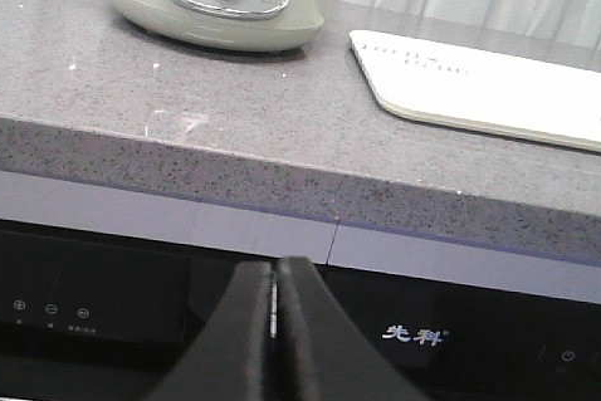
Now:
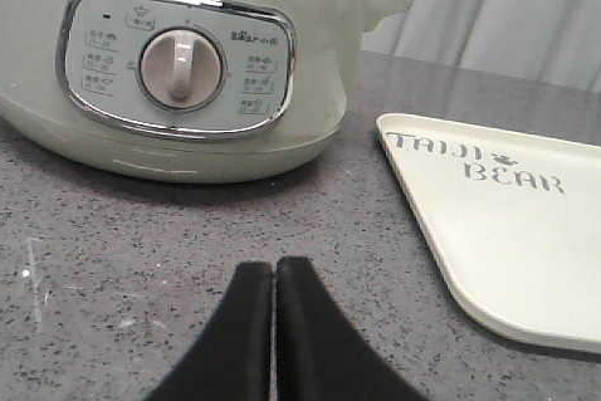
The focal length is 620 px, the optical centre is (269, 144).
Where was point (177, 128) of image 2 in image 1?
[226, 9]
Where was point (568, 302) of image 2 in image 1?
[445, 109]
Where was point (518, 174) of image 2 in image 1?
[440, 65]
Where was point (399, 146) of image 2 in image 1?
[363, 48]
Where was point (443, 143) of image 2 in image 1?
[394, 50]
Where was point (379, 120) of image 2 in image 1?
[351, 33]
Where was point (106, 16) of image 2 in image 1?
out of view
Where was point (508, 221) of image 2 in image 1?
[424, 82]
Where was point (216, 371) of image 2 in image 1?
on the gripper
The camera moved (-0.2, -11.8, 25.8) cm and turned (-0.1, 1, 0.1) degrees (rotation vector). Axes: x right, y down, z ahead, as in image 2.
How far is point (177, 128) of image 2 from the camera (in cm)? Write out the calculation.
In image 1: (226, 9)
Lens distortion: small
Corrected for the turn = (226, 9) rotated by (0.1, -1, -0.1) degrees = (215, 8)
Shift in y = 8 − 128 = -120 px
Pixels from centre = 8 − 144 = -136 px
Depth = (focal length × move down − pixels from centre × move ahead) / shift = (620 × (-11.8) − (-136) × 25.8) / (-120) = (-7316 − (-3508.8)) / (-120) = -3807.2 / (-120) = 31.7 cm
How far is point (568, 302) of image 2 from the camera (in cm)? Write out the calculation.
In image 1: (445, 109)
Lens distortion: small
Corrected for the turn = (445, 109) rotated by (0.1, -1, -0.1) degrees = (433, 108)
Shift in y = 108 − 302 = -194 px
Pixels from centre = 108 − 144 = -36 px
Depth = (focal length × move down − pixels from centre × move ahead) / shift = (620 × (-11.8) − (-36) × 25.8) / (-194) = (-7316 − (-928.8)) / (-194) = -6387.2 / (-194) = 32.9 cm
